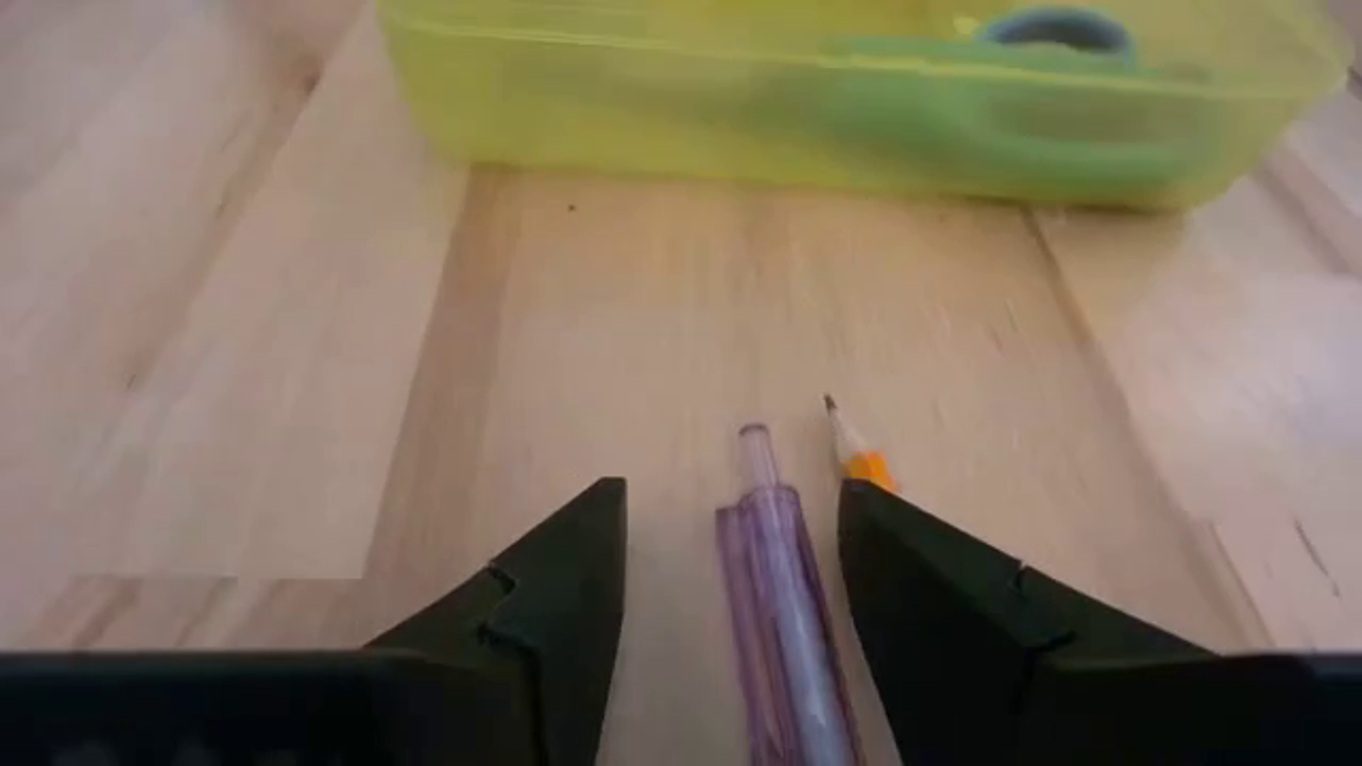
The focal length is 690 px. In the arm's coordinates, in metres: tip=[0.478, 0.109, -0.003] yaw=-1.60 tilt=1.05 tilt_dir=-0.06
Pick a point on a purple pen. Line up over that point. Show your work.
Purple pen: pixel (786, 596)
Where the gripper would land: (738, 523)
Error right in the image ~ 0.007 m
Error up in the image ~ -0.013 m
Image right, in the arm's axes = (cos(yaw), sin(yaw)) = (cos(-1.60), sin(-1.60)) = (-0.029, -1.000)
Image up, in the arm's axes = (-sin(yaw), cos(yaw)) = (1.000, -0.029)
Move = error right * image right + error up * image up = 0.007 * (-0.029, -1.000) + (-0.013) * (1.000, -0.029) = (-0.013, -0.007) m
Goal = tip + move = (0.478, 0.109) + (-0.013, -0.007) = (0.465, 0.102) m
Length of the move = sqrt((-0.013)**2 + (-0.007)**2) = 0.015 m
Lined up already (within 0.02 m)? 0.015 < 0.02, so yes
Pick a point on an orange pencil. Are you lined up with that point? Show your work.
Orange pencil: pixel (856, 452)
Where the gripper would land: (738, 523)
Error right in the image ~ 0.022 m
Error up in the image ~ 0.014 m
Image right, in the arm's axes = (cos(yaw), sin(yaw)) = (cos(-1.60), sin(-1.60)) = (-0.029, -1.000)
Image up, in the arm's axes = (-sin(yaw), cos(yaw)) = (1.000, -0.029)
Move = error right * image right + error up * image up = 0.022 * (-0.029, -1.000) + 0.014 * (1.000, -0.029) = (0.013, -0.022) m
Goal = tip + move = (0.478, 0.109) + (0.013, -0.022) = (0.491, 0.087) m
Length of the move = sqrt(0.013**2 + (-0.022)**2) = 0.026 m
Lined up (within 0.02 m)? 0.026 >= 0.02, so no
